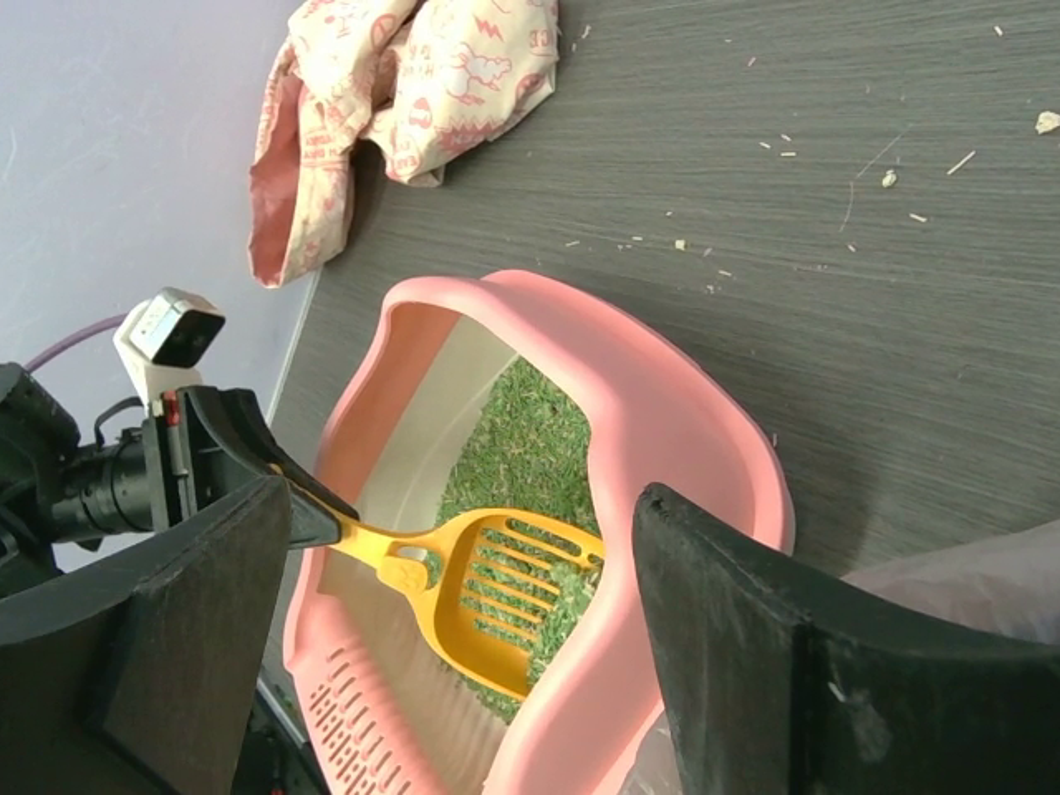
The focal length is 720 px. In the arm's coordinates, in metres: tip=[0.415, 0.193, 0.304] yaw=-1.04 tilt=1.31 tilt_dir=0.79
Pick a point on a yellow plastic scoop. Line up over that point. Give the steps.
Yellow plastic scoop: at (482, 605)
Going straight down, the gripper lands at: (880, 581)
Error right in the image ~ -0.184 m
Error up in the image ~ -0.006 m
Image right, in the arm's axes = (cos(yaw), sin(yaw)) = (cos(-1.04), sin(-1.04)) = (0.506, -0.862)
Image up, in the arm's axes = (-sin(yaw), cos(yaw)) = (0.862, 0.506)
Move = error right * image right + error up * image up = -0.184 * (0.506, -0.862) + (-0.006) * (0.862, 0.506) = (-0.098, 0.156) m
Target = tip + move = (0.415, 0.193) + (-0.098, 0.156) = (0.317, 0.349) m
Length of the move = sqrt((-0.098)**2 + 0.156**2) = 0.184 m
Already lined up (within 0.02 m)? 0.184 >= 0.02, so no
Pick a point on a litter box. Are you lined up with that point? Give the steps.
Litter box: at (409, 737)
Going straight down, the gripper lands at: (880, 581)
Error right in the image ~ -0.272 m
Error up in the image ~ -0.083 m
Image right, in the arm's axes = (cos(yaw), sin(yaw)) = (cos(-1.04), sin(-1.04)) = (0.506, -0.862)
Image up, in the arm's axes = (-sin(yaw), cos(yaw)) = (0.862, 0.506)
Move = error right * image right + error up * image up = -0.272 * (0.506, -0.862) + (-0.083) * (0.862, 0.506) = (-0.209, 0.192) m
Target = tip + move = (0.415, 0.193) + (-0.209, 0.192) = (0.206, 0.385) m
Length of the move = sqrt((-0.209)**2 + 0.192**2) = 0.284 m
Lined up (within 0.02 m)? 0.284 >= 0.02, so no
